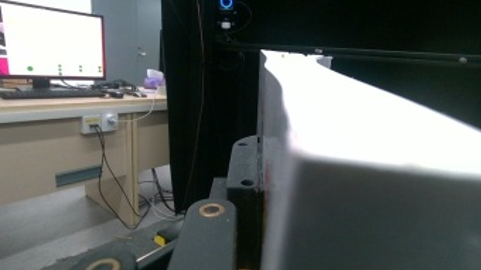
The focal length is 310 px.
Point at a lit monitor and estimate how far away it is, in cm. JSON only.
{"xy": [26, 38], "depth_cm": 149.5}
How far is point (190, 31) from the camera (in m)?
1.444
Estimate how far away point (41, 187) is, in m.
1.363
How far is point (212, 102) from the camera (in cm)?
160.5
